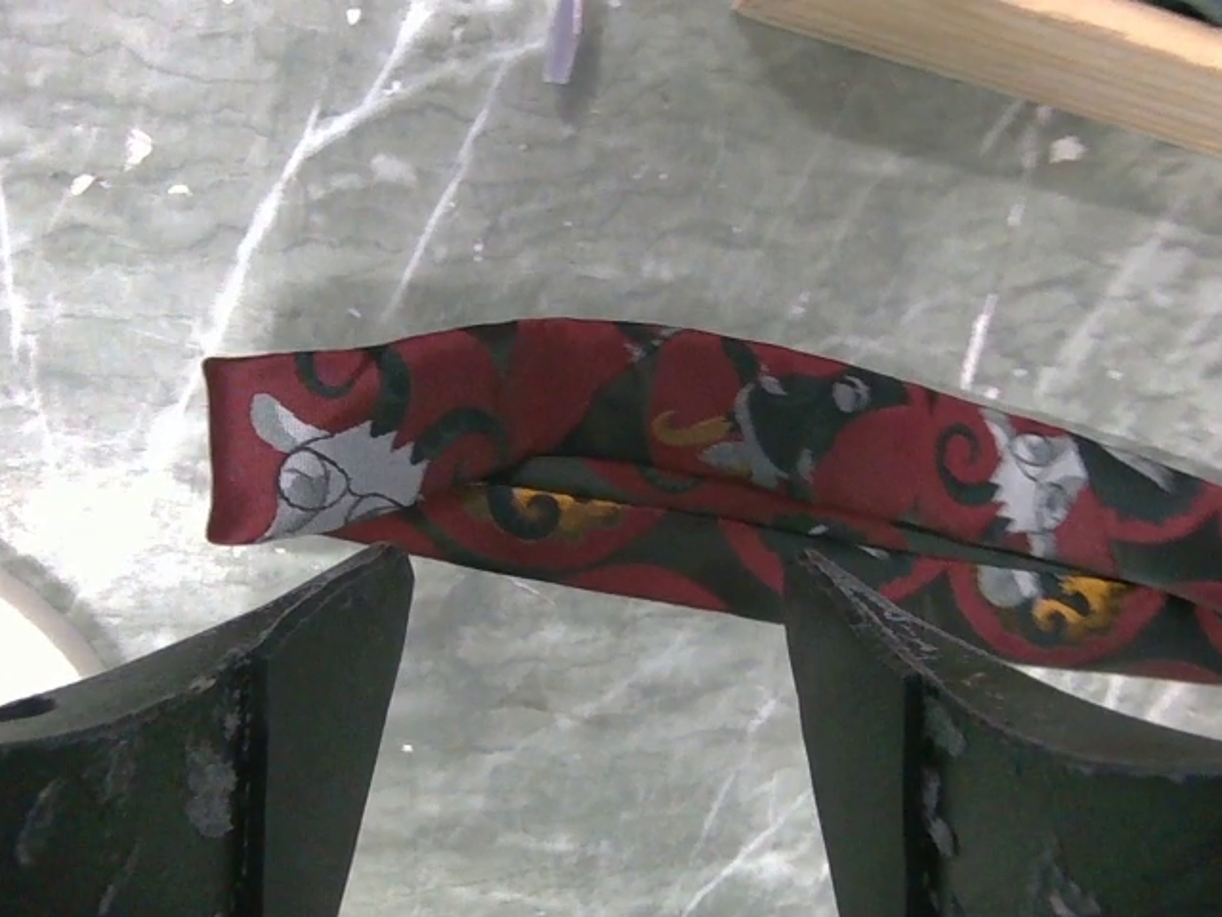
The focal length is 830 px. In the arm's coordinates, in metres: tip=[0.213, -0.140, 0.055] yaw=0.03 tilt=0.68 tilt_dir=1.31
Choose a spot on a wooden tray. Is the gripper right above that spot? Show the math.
Wooden tray: pixel (1114, 62)
Spot straight below the gripper: (559, 498)
Error right in the picture ≈ 0.101 m
Error up in the picture ≈ 0.091 m
Picture right, in the arm's axes = (cos(yaw), sin(yaw)) = (cos(0.03), sin(0.03)) = (1.000, 0.030)
Picture up, in the arm's axes = (-sin(yaw), cos(yaw)) = (-0.030, 1.000)
Move = error right × picture right + error up × picture up = 0.101 × (1.000, 0.030) + 0.091 × (-0.030, 1.000) = (0.098, 0.094) m
Target = tip + move = (0.213, -0.140) + (0.098, 0.094) = (0.311, -0.046) m
Length of the move = √(0.098² + 0.094²) = 0.136 m
Lined up (within 0.02 m)? 0.136 ≥ 0.02, so no
